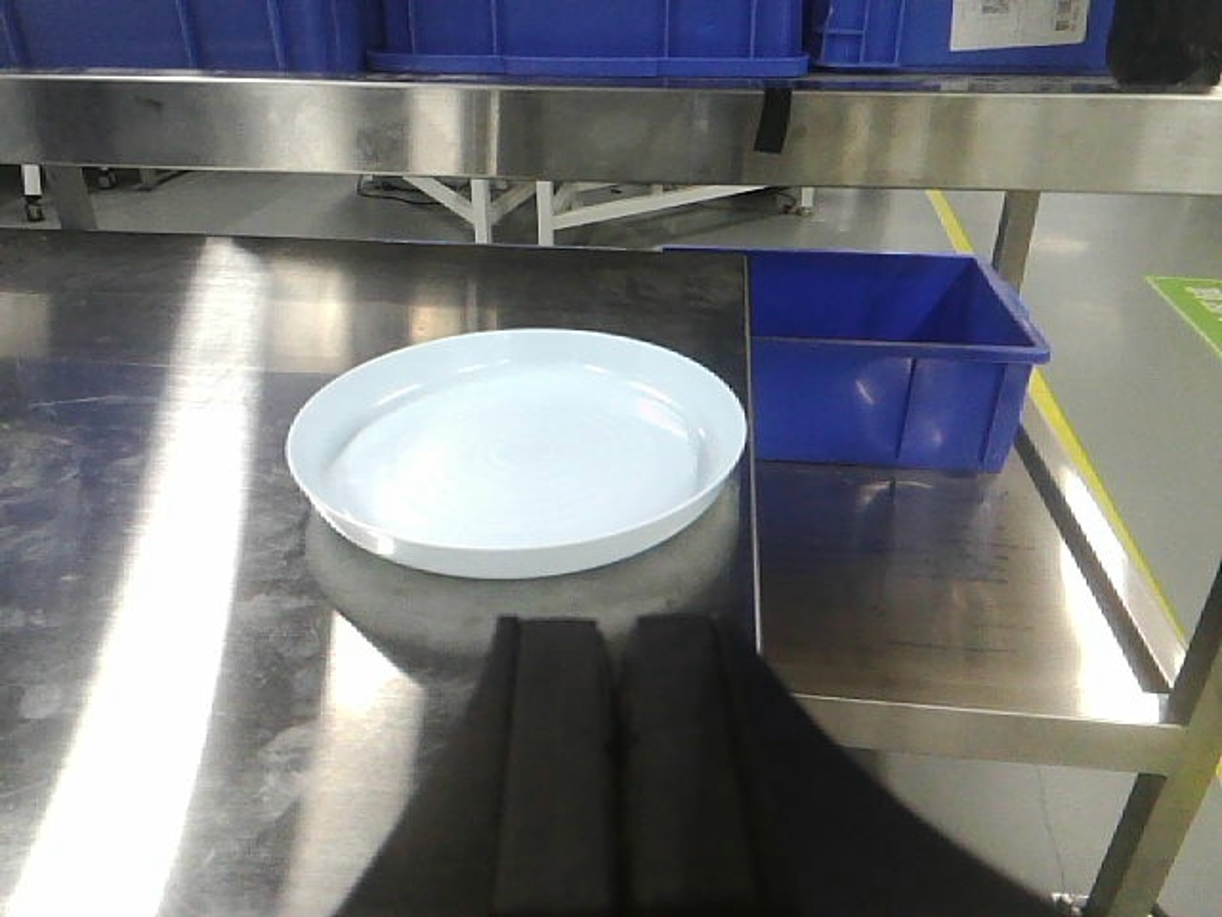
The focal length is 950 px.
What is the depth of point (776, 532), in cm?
107.3
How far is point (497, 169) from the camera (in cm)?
61.9
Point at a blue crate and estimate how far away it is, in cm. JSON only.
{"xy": [888, 358], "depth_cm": 111.2}
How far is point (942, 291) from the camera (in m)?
1.356
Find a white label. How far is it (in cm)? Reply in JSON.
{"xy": [1003, 29], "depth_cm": 73.6}
